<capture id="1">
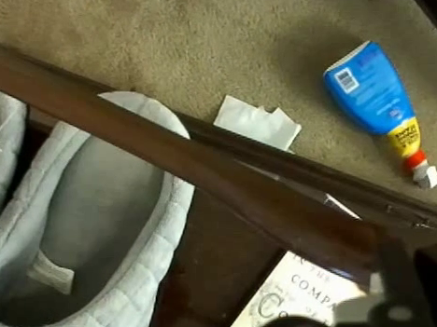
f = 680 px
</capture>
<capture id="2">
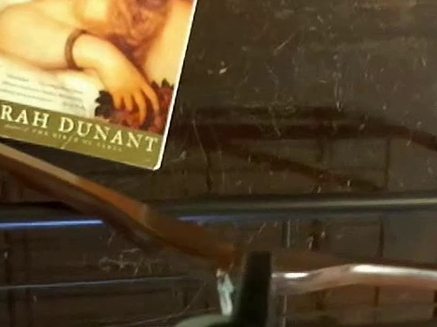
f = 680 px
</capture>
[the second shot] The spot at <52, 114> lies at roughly 48.0 centimeters from the camera.
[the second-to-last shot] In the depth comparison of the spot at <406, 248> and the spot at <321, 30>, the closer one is the spot at <406, 248>.
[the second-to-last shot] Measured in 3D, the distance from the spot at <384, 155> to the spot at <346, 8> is 26.2 centimeters.
